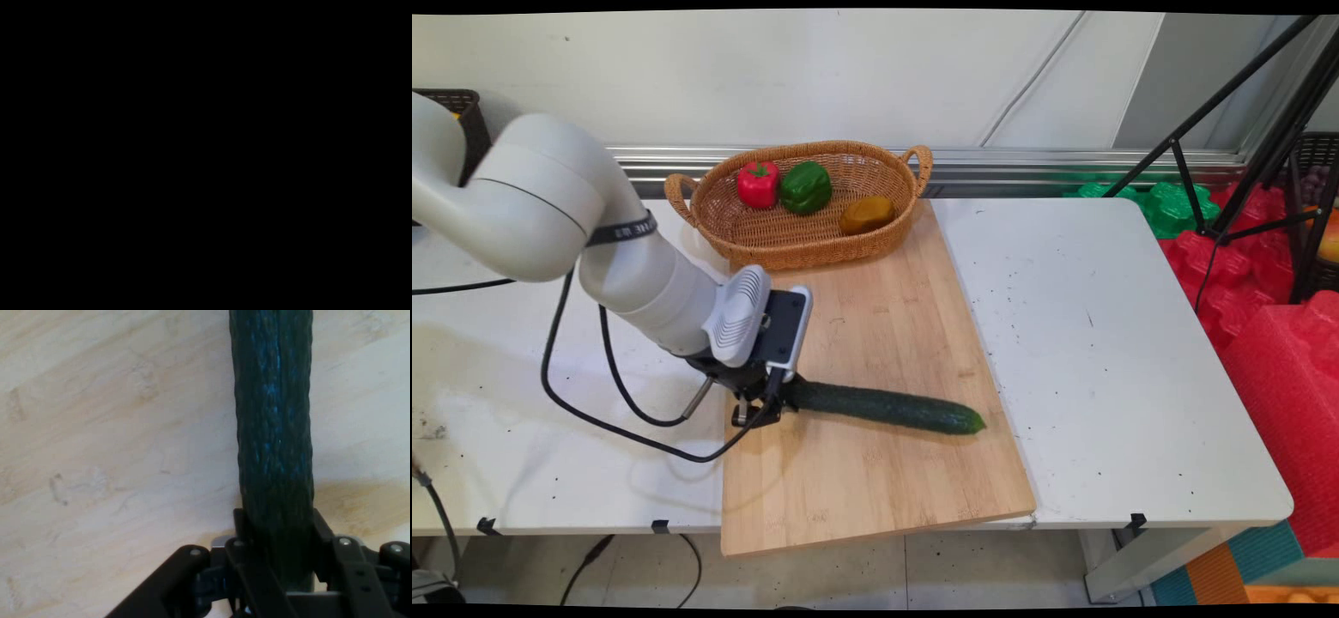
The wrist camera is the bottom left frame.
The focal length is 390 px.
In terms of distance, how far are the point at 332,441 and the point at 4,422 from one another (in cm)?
22.3

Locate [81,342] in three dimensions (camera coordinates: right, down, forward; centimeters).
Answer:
(-8.3, -8.1, 26.2)

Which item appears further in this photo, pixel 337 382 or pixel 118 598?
pixel 118 598

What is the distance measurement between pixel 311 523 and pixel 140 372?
152 mm

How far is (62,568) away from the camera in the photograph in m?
0.273

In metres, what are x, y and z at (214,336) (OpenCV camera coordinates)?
(0.005, -0.078, 0.241)

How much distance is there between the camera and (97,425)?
0.856 feet

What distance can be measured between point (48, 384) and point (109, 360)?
49 mm

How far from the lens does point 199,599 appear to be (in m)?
0.131

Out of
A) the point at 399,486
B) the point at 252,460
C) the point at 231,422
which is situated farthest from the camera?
the point at 231,422

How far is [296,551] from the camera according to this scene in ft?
0.514

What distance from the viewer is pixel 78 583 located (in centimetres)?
27.0

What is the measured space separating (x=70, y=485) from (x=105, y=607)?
0.283ft

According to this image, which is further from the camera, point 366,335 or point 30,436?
point 30,436

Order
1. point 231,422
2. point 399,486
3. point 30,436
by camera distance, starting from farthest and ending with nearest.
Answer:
1. point 30,436
2. point 231,422
3. point 399,486

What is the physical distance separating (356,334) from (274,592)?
0.168m

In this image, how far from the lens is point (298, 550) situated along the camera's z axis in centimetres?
15.7

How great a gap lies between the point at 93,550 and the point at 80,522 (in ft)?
0.068

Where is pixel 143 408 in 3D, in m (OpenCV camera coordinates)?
(-0.040, -0.036, 0.252)

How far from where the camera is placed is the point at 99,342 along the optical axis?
259mm

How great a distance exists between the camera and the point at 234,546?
13.2cm

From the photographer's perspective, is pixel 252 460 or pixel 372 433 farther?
pixel 372 433

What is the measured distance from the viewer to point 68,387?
0.870 ft
